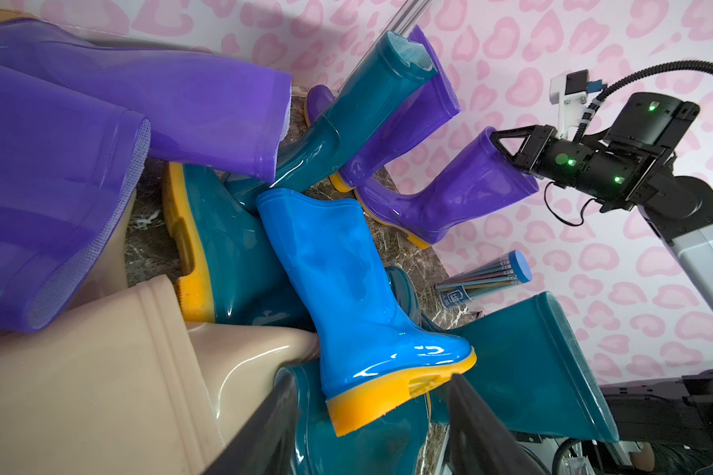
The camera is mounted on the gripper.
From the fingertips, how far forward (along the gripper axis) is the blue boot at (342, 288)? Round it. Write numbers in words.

Eighteen centimetres

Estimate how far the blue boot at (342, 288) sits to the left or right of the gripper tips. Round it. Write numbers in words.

Left by three centimetres

